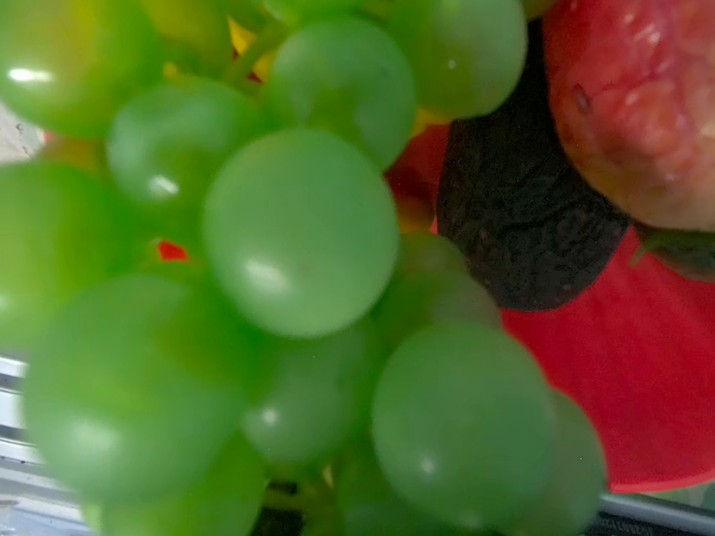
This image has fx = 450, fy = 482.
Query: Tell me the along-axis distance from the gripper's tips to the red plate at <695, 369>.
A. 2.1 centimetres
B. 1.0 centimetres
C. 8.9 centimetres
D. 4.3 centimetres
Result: D.
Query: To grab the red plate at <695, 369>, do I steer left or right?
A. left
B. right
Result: B.
